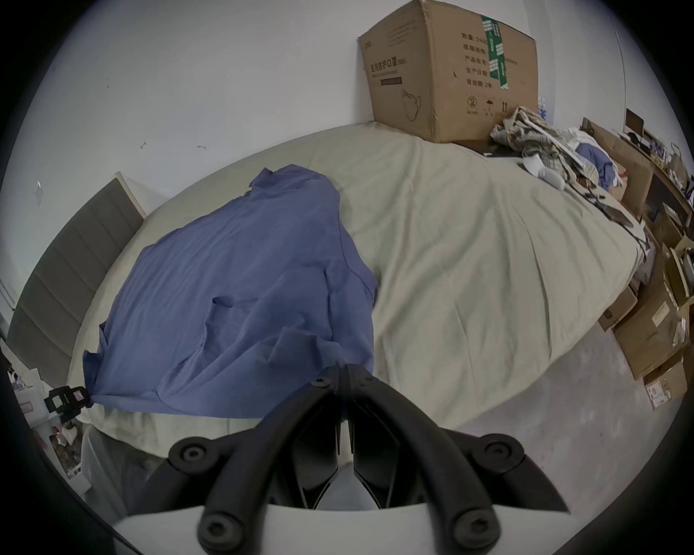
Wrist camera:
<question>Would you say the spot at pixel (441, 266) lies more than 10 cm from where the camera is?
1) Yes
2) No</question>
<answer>1</answer>
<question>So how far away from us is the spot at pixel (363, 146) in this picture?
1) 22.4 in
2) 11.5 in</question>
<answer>1</answer>
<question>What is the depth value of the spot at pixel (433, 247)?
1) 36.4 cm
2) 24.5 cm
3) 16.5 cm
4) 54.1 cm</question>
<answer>2</answer>
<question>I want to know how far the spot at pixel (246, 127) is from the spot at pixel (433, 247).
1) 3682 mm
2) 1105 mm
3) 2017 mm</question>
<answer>2</answer>
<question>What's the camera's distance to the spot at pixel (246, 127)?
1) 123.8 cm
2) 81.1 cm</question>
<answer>2</answer>
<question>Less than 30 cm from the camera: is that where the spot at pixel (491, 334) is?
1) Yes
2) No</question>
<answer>1</answer>
